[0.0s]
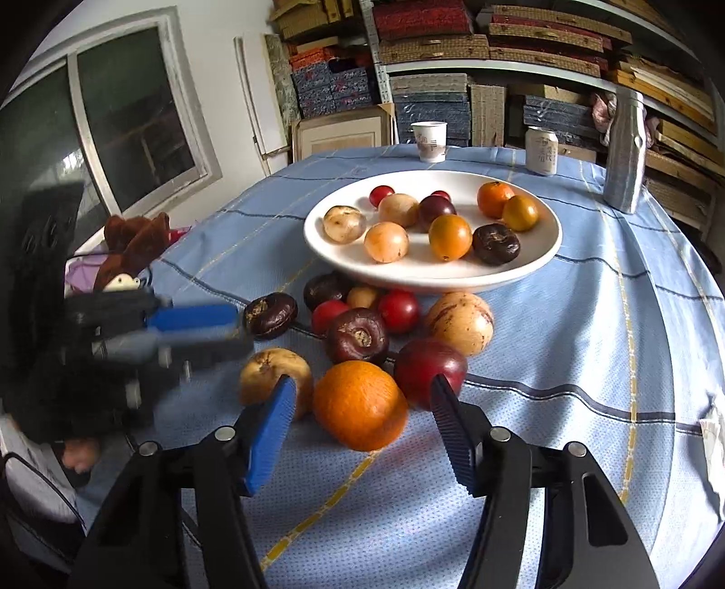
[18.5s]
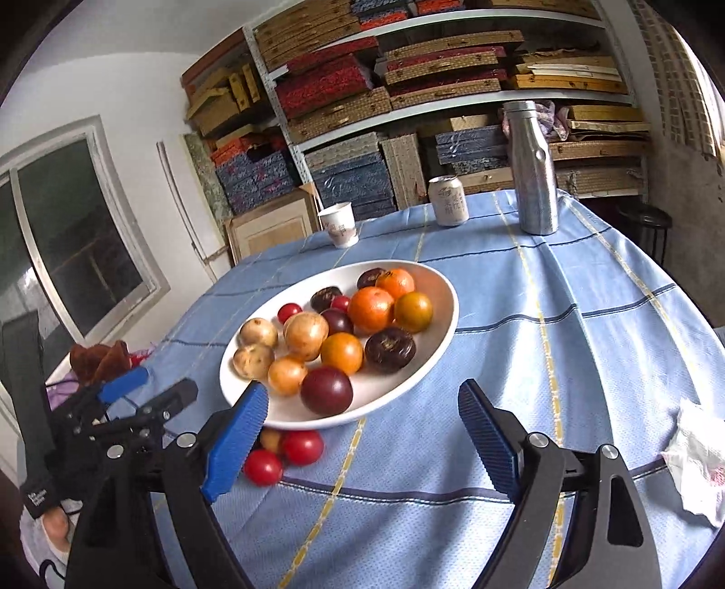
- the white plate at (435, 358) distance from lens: 19 cm
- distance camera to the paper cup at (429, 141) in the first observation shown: 47 cm
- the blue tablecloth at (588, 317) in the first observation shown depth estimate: 16 cm
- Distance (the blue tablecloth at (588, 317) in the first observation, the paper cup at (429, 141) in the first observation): 46 cm
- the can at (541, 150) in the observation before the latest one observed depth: 37 cm
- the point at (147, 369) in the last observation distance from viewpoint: 40 cm
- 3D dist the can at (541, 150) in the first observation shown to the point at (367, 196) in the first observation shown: 35 cm
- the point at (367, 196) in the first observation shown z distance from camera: 34 cm
